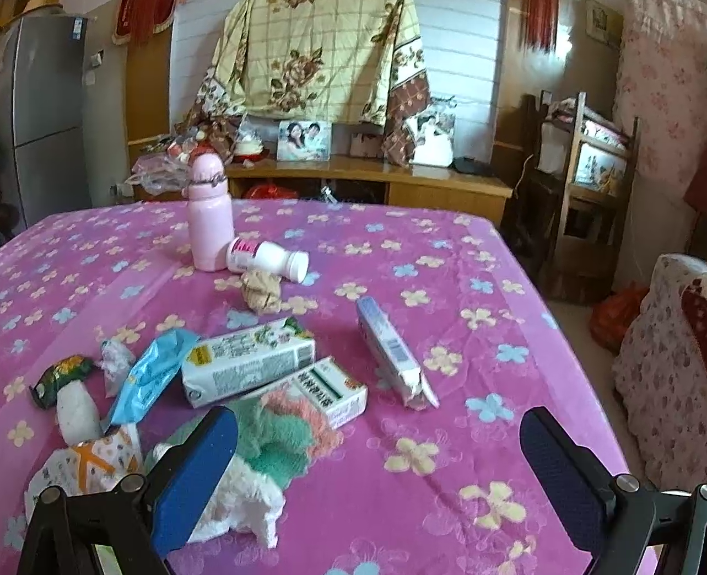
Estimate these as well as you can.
Q1. How far from the camera would you say the blue box @ <392, 358> is? Use a full sentence.
A1. The estimated depth of the blue box @ <392, 358> from the camera is 26.7 cm.

Q2. What depth would a depth sensor at the camera report for pixel <179, 515>? Use a full sentence.
A2. The photo places pixel <179, 515> at a depth of 6.4 cm.

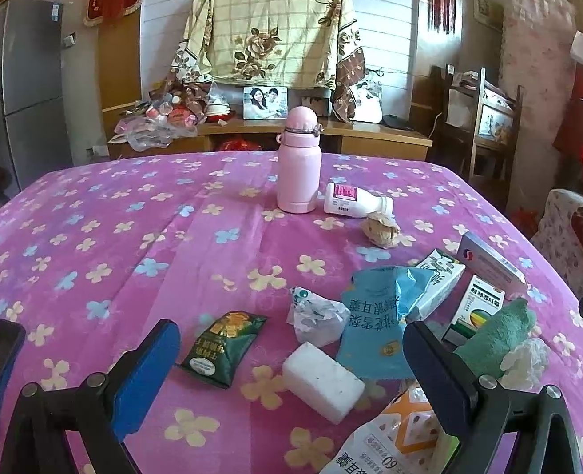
Q3. How far from the camera would you say the pink flask @ <299, 162> is? Use a full sentence.
A3. The estimated depth of the pink flask @ <299, 162> from the camera is 39.9 cm.

Q4. What depth would a depth sensor at the camera report for pixel <454, 155>? Use a full sentence.
A4. The photo places pixel <454, 155> at a depth of 136.2 cm.

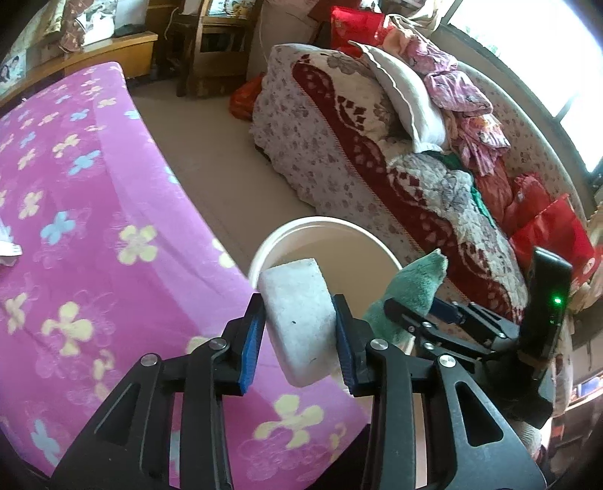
Q5. How far from the camera would you say the white sponge @ <301, 321> is? Use a full sentence.
A5. The estimated depth of the white sponge @ <301, 321> from the camera is 9.8 cm.

Q6. What depth would a depth sensor at the camera report for pixel <311, 362>? Use a full sentence.
A6. The photo places pixel <311, 362> at a depth of 9.8 cm.

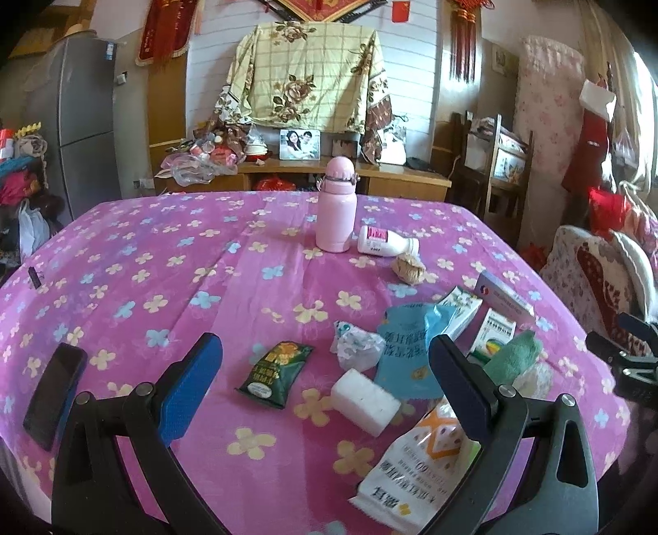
Q7. How far from the camera would you say the white bottle @ <386, 241> is? Use a full sentence.
A7. The estimated depth of the white bottle @ <386, 241> from the camera is 43.4 cm.

Q8. What depth would a depth sensor at the camera report for the white foam block @ <365, 401>? Use a full sentence.
A8. The photo places the white foam block @ <365, 401> at a depth of 18.6 cm.

